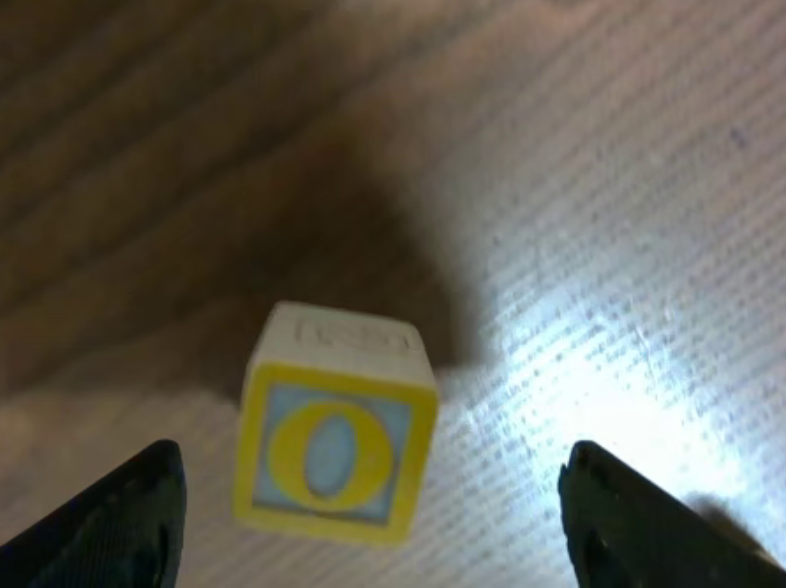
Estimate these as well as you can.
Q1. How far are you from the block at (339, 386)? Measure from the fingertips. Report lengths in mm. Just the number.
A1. 19

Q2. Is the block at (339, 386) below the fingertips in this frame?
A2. no

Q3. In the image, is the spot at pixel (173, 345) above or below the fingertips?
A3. above

